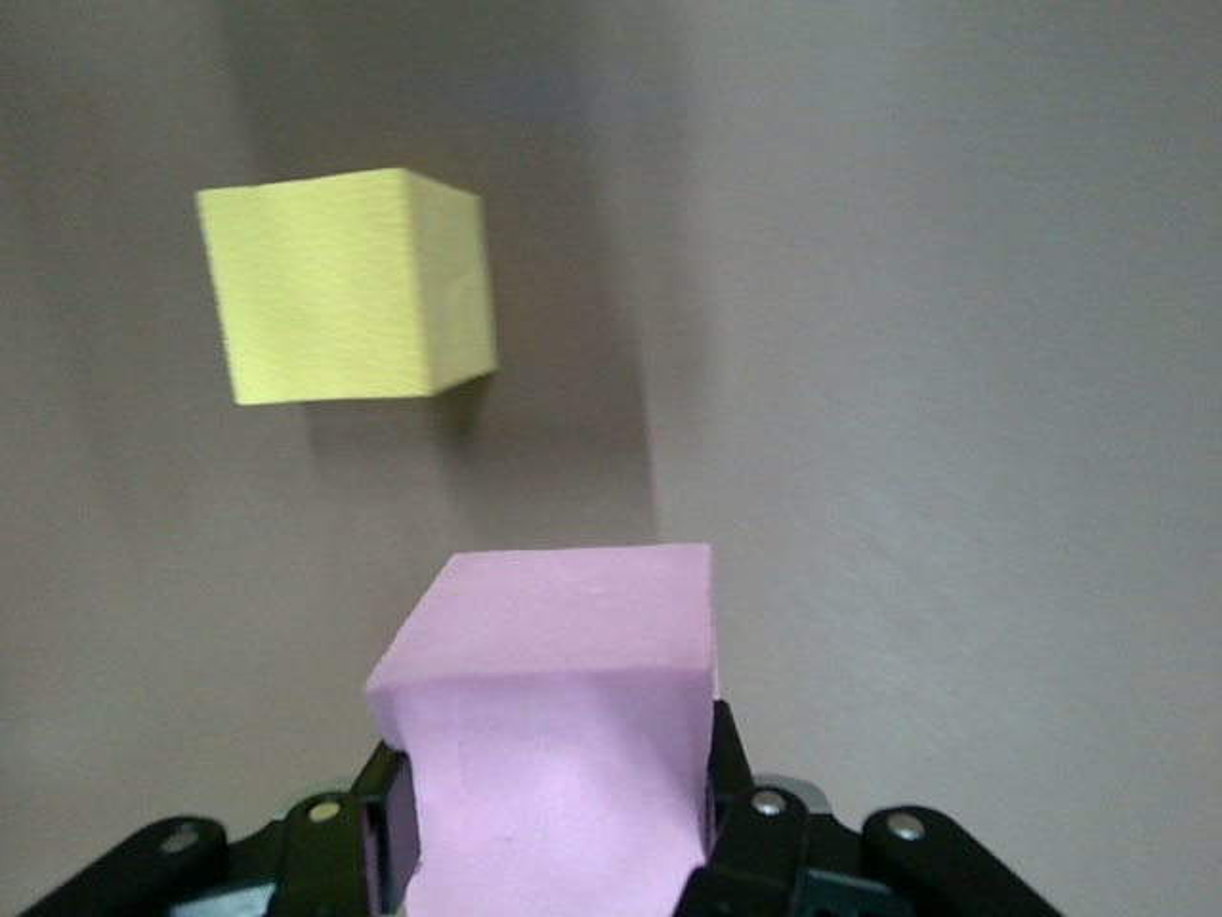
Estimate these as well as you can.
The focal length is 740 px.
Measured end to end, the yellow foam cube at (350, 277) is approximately 3.3 in.
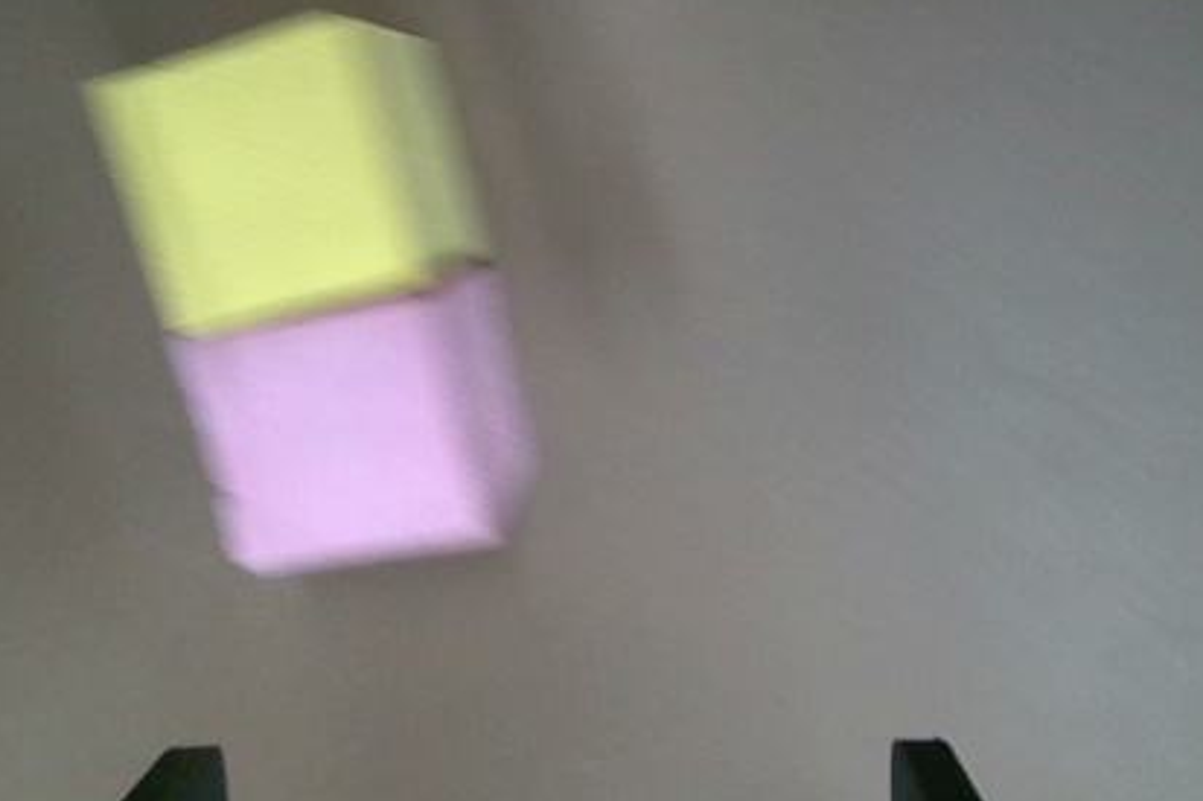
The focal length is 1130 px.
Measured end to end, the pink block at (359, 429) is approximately 3.5 in.
